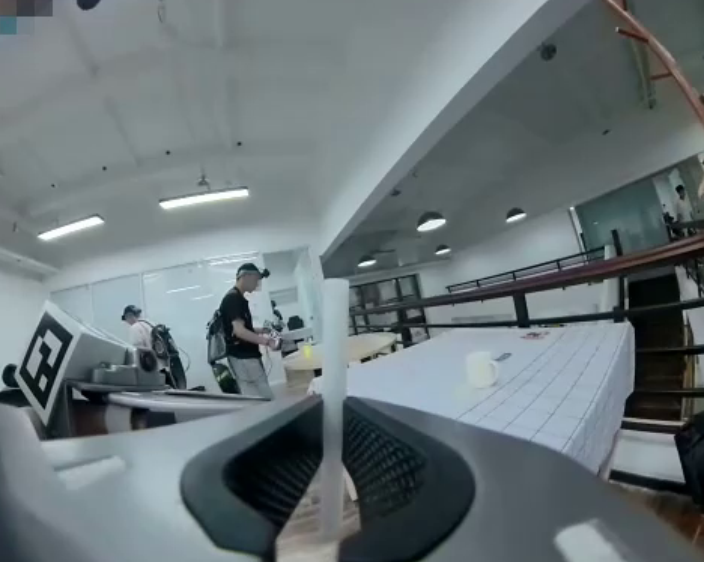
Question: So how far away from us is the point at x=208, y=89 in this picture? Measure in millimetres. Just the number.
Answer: 1838

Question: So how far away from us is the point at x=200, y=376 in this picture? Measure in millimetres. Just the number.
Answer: 3153

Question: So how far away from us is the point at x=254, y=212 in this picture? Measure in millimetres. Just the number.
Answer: 3776

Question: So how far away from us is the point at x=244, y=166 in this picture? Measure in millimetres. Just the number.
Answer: 3101

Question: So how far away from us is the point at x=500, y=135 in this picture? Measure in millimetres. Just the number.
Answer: 3564

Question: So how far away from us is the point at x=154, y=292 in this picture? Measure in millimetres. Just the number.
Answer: 3040

